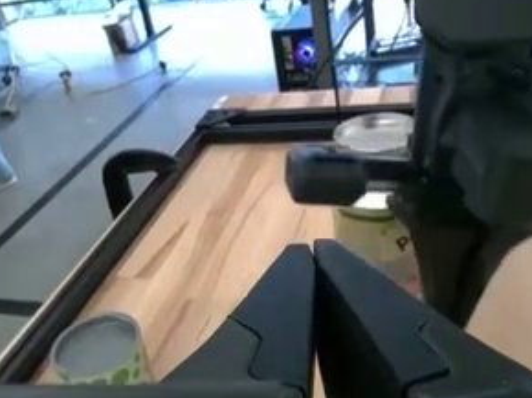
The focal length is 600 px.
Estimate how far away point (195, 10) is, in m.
4.664
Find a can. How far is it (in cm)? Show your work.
Location: (98, 356)
Edge pixels: (52, 348), (144, 348)
Size in pixels = 144 − 52 = 92 px
Real size ≈ 6.6 cm
Depth = focal length × real size / size in pixels = 600 × 6.6 / 92 = 43.0 cm
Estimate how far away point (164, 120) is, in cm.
311.9
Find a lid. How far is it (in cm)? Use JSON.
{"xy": [371, 132], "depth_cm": 45.5}
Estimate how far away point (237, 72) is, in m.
3.601
